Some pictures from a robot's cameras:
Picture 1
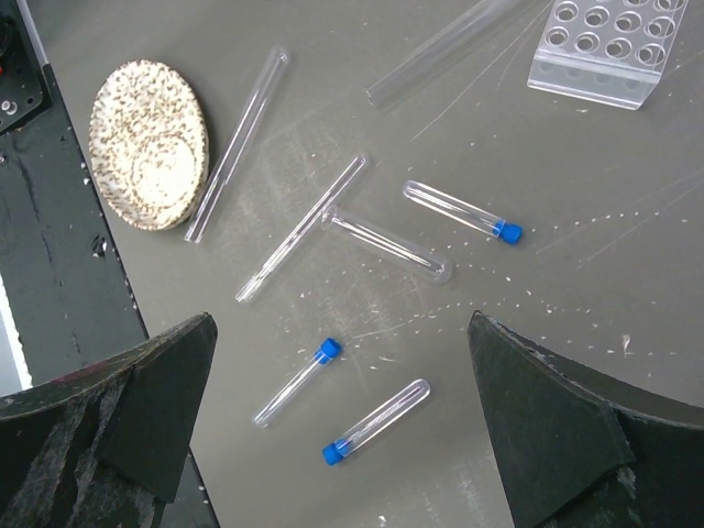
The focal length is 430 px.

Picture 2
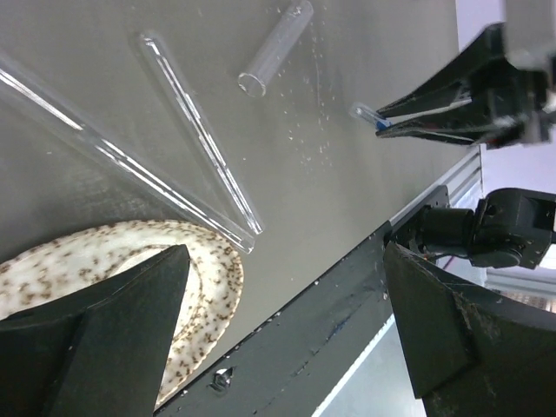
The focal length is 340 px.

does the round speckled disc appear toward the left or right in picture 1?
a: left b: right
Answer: a
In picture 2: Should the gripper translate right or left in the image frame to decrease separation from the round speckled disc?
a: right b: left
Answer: b
